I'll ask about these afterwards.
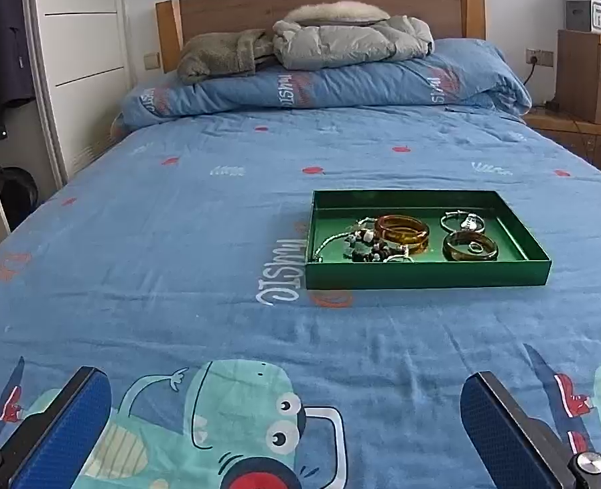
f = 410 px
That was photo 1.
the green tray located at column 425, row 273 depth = 45.0 centimetres
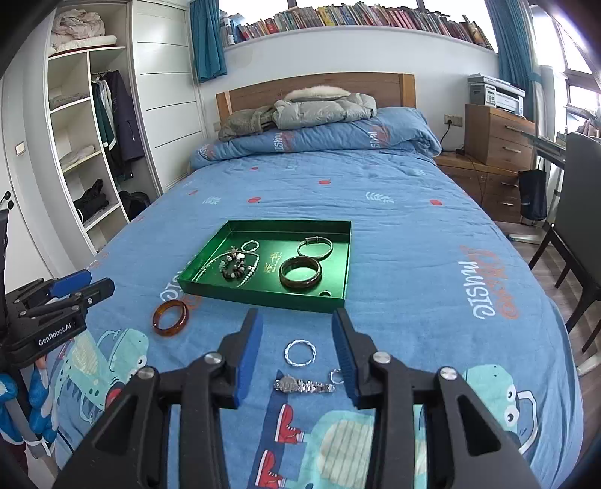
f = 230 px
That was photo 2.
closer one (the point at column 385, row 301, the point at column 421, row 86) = the point at column 385, row 301
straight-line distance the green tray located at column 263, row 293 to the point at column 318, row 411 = 18.8 centimetres
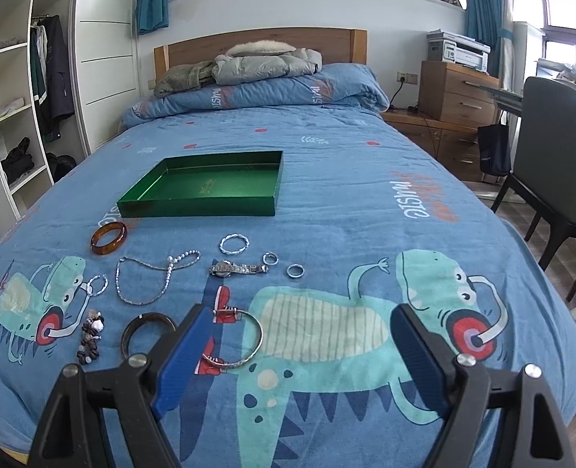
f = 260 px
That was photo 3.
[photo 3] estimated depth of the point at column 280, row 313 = 27.1 centimetres
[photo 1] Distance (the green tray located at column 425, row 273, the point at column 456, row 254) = 7.8 centimetres
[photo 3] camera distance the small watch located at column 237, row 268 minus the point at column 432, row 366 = 25.3 centimetres
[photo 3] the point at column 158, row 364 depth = 6.8 centimetres
